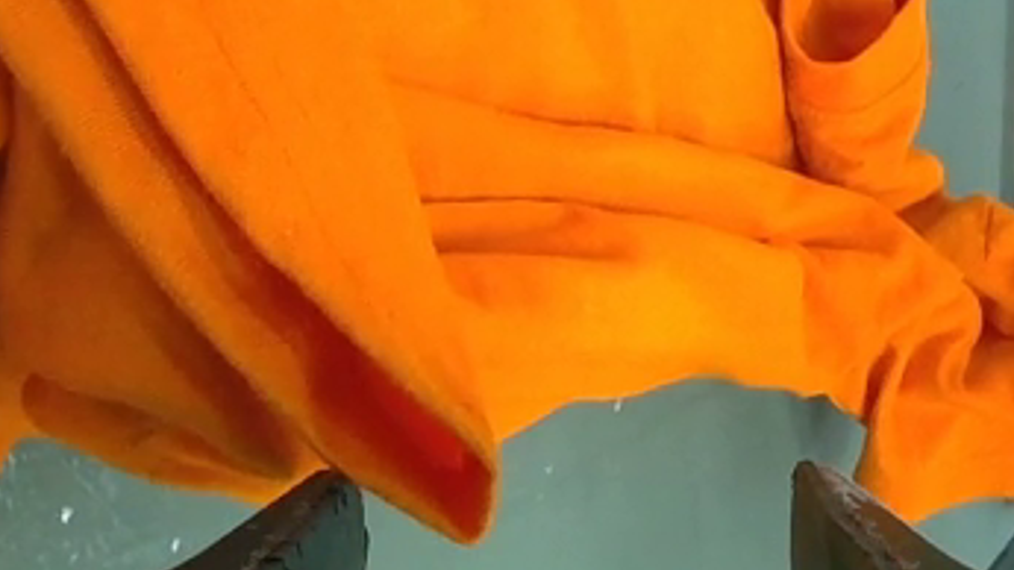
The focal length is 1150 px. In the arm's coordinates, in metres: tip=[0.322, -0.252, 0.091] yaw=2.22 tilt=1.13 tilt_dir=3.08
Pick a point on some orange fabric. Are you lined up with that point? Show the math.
Orange fabric: pixel (218, 63)
Spot straight below the gripper: (476, 476)
Error right in the picture ≈ -0.032 m
Error up in the picture ≈ 0.053 m
Picture right, in the arm's axes = (cos(yaw), sin(yaw)) = (cos(2.22), sin(2.22)) = (-0.605, 0.797)
Picture up, in the arm's axes = (-sin(yaw), cos(yaw)) = (-0.797, -0.605)
Move = error right * picture right + error up * picture up = -0.032 * (-0.605, 0.797) + 0.053 * (-0.797, -0.605) = (-0.023, -0.058) m
New position = tip + move = (0.322, -0.252) + (-0.023, -0.058) = (0.299, -0.310) m
Length of the move = sqrt((-0.023)^2 + (-0.058)^2) = 0.062 m
Lined up (within 0.02 m)? 0.062 >= 0.02, so no
